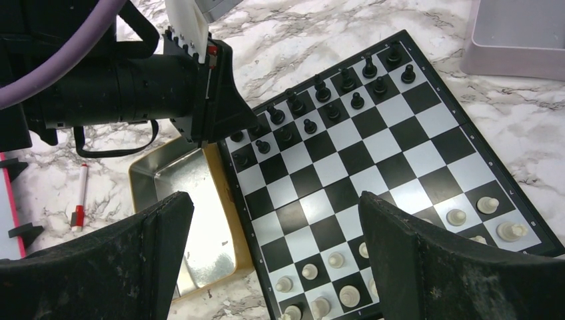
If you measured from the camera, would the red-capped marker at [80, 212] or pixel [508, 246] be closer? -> pixel [508, 246]
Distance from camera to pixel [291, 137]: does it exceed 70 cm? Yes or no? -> no
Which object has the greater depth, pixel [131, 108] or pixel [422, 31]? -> pixel [422, 31]
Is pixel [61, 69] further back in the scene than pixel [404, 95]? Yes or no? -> no
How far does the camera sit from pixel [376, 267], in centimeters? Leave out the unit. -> 12.2
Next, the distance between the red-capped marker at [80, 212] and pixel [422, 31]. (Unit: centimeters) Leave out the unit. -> 56.7
